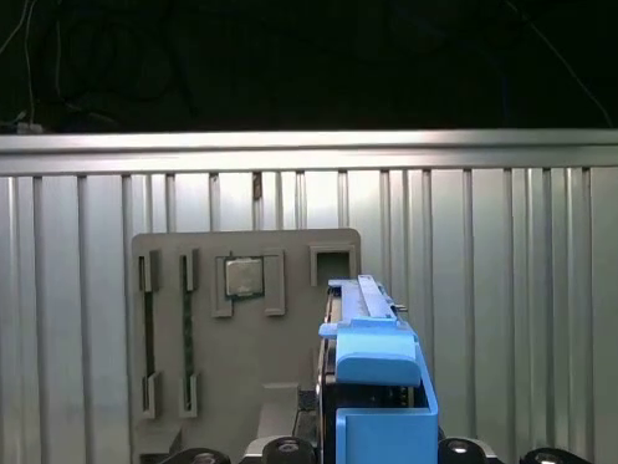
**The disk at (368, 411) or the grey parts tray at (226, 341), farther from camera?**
the grey parts tray

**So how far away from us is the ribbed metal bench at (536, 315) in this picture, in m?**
0.466m

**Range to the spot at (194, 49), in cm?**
128.5cm

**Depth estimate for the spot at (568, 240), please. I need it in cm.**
46.5cm

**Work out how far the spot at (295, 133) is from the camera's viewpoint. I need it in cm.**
45.9cm

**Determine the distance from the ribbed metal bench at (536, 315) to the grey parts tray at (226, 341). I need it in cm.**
29.6cm

